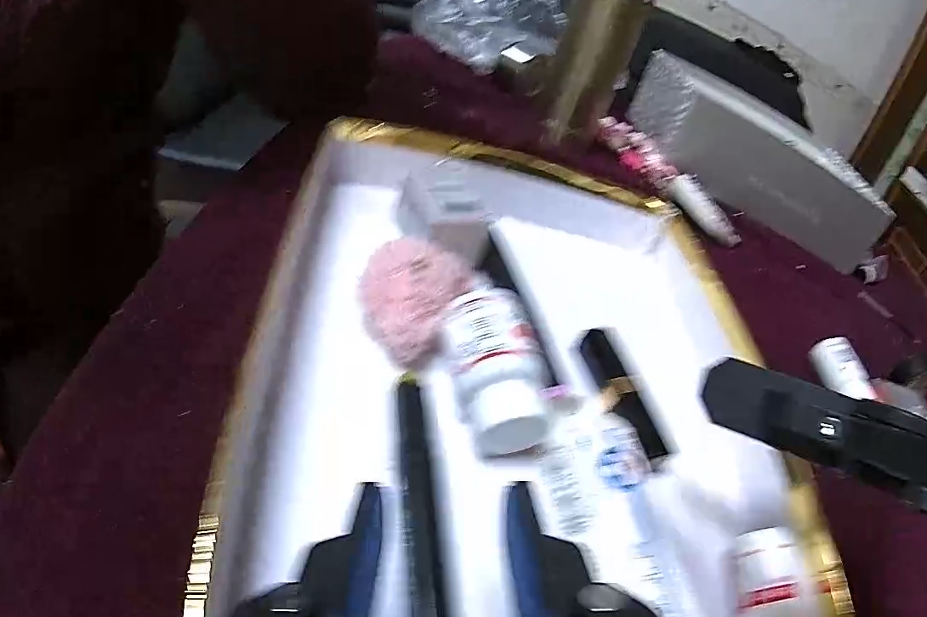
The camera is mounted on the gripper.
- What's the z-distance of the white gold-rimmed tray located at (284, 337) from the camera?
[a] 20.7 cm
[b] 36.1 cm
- [a] 20.7 cm
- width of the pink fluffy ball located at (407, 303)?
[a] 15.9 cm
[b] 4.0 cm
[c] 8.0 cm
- [b] 4.0 cm
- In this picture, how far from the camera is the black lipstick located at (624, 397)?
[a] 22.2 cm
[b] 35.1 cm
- [a] 22.2 cm
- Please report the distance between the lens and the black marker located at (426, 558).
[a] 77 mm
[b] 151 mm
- [b] 151 mm
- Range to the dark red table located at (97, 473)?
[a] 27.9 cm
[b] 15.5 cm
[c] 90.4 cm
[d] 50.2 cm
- [b] 15.5 cm
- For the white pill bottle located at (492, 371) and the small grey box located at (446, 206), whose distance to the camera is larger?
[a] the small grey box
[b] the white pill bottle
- [a] the small grey box
